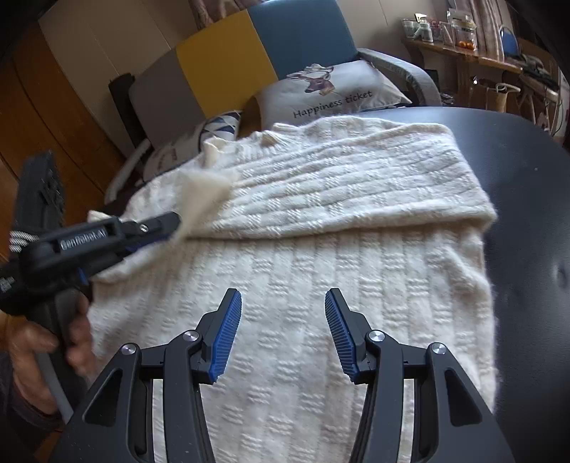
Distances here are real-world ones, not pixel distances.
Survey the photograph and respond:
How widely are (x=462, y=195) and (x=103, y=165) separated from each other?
5.756 feet

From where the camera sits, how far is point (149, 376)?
6.1 cm

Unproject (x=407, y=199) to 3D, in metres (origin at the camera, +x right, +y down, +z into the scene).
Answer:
(0.097, -0.029, 0.146)

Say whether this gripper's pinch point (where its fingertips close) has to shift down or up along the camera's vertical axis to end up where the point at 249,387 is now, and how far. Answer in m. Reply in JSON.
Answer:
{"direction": "down", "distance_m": 0.059}

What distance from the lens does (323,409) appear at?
0.094 m

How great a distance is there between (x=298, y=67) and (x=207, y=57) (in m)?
0.396

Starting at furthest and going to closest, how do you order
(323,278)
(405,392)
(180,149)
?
(180,149), (323,278), (405,392)

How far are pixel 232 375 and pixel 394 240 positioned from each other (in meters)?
0.147

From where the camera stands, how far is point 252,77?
0.736 metres

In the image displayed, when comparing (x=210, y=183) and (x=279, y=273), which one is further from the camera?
(x=210, y=183)

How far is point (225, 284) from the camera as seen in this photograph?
17.2 centimetres

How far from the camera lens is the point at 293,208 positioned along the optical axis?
0.187 m

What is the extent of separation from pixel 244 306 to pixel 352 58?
3.243 ft

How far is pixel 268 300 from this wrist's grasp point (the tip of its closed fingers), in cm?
2.5

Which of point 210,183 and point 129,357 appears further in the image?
point 210,183

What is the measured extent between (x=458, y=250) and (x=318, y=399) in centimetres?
13.2

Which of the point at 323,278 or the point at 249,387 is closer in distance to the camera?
the point at 249,387

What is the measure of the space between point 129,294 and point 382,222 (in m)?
0.271

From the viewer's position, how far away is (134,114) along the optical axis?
85.9cm

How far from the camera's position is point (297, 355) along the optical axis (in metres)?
0.120

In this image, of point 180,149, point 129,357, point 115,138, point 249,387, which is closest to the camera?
point 129,357

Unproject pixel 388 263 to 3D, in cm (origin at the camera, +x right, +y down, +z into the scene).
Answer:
(7.3, 1.7, 13.4)

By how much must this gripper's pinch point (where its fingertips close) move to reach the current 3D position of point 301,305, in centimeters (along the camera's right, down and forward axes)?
(1.3, 0.9, 1.1)

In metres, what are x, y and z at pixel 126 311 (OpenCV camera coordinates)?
(-0.174, 0.083, 0.191)

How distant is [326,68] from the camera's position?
2.062 feet

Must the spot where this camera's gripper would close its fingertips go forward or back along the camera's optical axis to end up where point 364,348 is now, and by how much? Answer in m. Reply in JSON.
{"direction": "back", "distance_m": 0.060}

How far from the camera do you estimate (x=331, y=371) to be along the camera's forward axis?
0.107 meters
